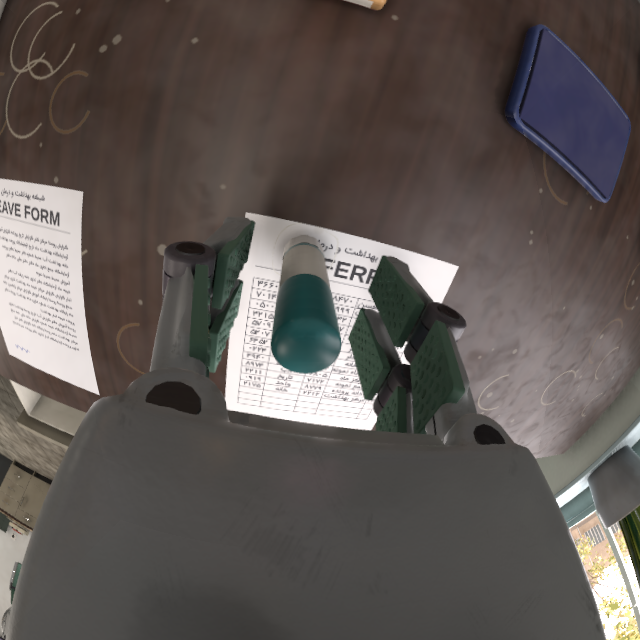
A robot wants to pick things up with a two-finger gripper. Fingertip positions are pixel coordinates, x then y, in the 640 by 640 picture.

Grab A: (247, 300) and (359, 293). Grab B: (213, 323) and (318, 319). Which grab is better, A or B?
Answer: A

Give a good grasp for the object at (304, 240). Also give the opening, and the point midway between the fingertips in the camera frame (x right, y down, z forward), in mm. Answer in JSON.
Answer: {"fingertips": [[249, 305], [358, 303]], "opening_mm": 47, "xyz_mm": [-7, -7, 125]}

